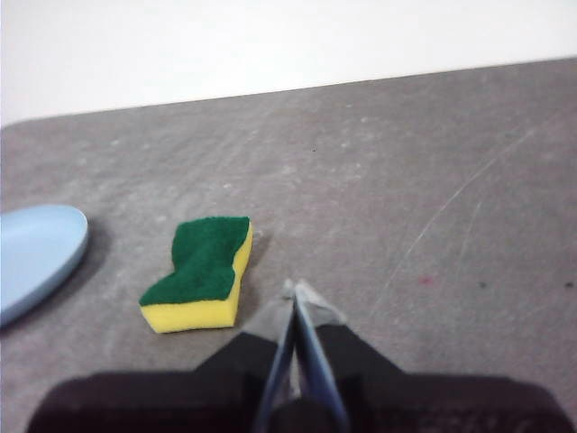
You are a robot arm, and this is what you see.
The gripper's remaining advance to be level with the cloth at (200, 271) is 6 inches.
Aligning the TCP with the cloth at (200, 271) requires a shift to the left.
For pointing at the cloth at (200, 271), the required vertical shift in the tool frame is down.
